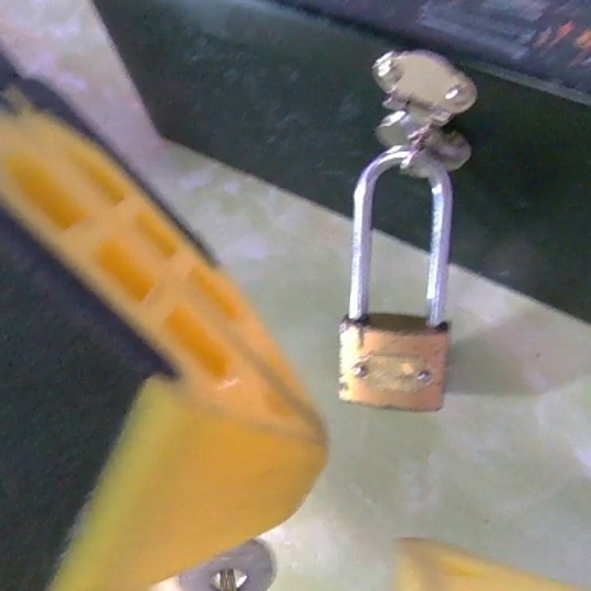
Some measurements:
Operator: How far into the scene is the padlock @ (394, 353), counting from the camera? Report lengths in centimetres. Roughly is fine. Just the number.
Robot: 17
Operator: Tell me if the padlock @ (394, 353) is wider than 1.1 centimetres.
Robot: yes
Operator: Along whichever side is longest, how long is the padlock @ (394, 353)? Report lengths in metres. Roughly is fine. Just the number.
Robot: 0.07
